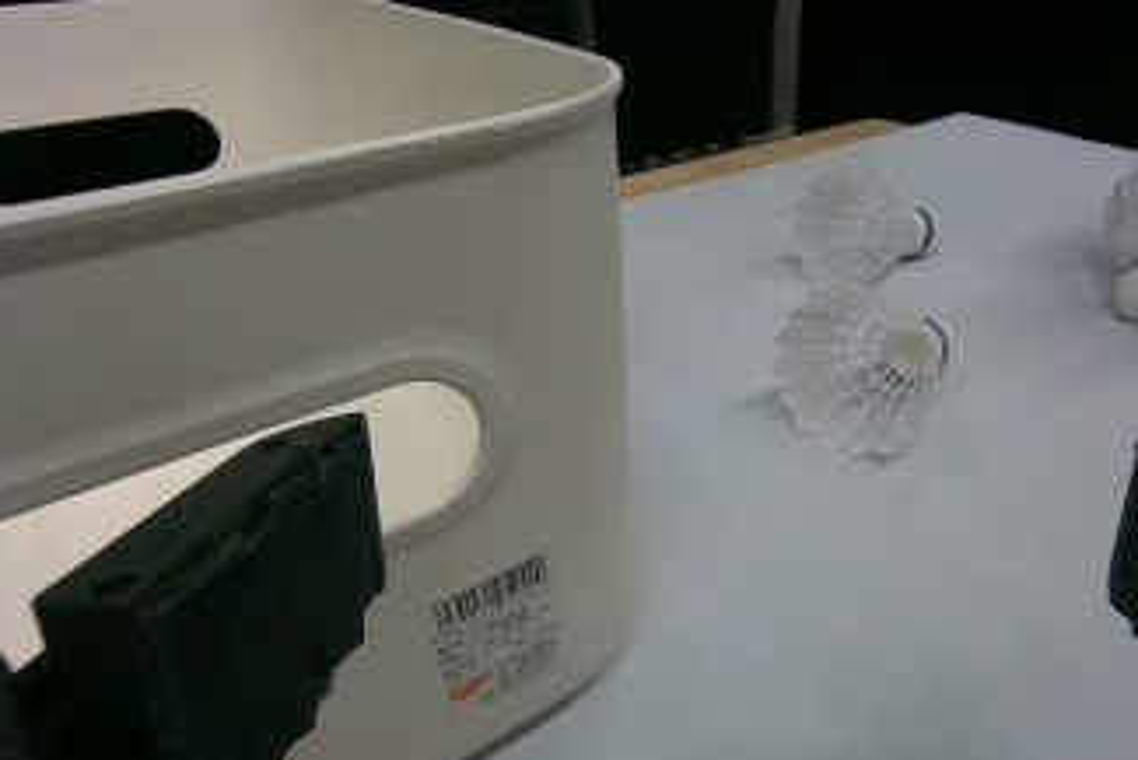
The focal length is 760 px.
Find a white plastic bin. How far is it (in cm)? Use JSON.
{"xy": [379, 253], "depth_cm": 10.9}
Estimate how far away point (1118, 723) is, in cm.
19.0
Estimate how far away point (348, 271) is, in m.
0.11
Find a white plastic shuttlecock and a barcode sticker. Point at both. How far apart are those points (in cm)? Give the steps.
White plastic shuttlecock: at (863, 355), depth ≈ 29.4 cm
Barcode sticker: at (491, 621), depth ≈ 15.7 cm
Gap across the image ≈ 12.9 cm
Depth gap = 29.4 - 15.7 = 13.7 cm
Total distance = √(gap across the image² + depth gap²) = √(12.9² + 13.7²) = 18.8 cm
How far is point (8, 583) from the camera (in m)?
0.23
